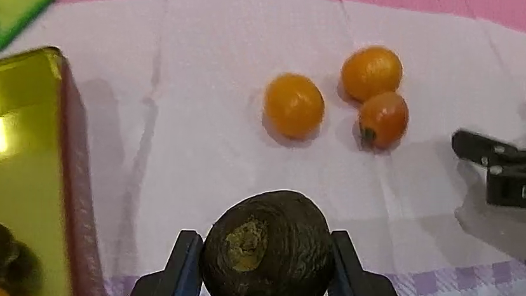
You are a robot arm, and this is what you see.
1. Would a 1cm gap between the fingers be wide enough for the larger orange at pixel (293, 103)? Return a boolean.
false
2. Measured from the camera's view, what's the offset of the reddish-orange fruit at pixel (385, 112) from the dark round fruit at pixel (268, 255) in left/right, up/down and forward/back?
right: 6.8cm, up: 4.7cm, forward: 11.8cm
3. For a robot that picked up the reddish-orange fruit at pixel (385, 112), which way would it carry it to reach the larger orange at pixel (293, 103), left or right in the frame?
left
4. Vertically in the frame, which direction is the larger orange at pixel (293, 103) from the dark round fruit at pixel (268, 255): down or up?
up
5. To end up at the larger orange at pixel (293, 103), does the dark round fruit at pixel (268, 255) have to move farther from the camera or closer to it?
farther
